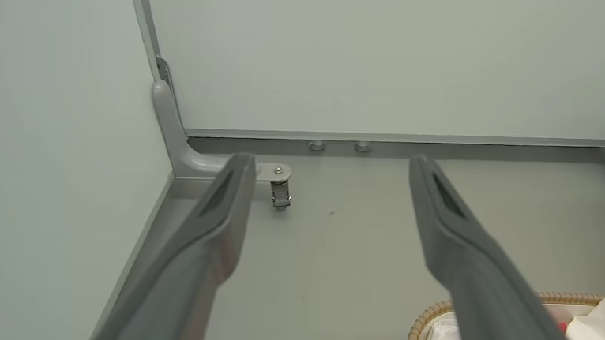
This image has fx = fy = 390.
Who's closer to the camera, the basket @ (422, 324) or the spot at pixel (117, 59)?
The basket @ (422, 324) is in front.
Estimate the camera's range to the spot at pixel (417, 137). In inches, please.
Maybe 29.6in.
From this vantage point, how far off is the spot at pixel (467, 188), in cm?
About 73.6cm from the camera.
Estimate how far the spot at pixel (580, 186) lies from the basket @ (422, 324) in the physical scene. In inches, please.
My estimate is 22.1in.
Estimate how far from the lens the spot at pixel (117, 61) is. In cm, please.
It's about 46.1cm away.
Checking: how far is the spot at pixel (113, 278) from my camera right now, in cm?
Maybe 48.6cm.
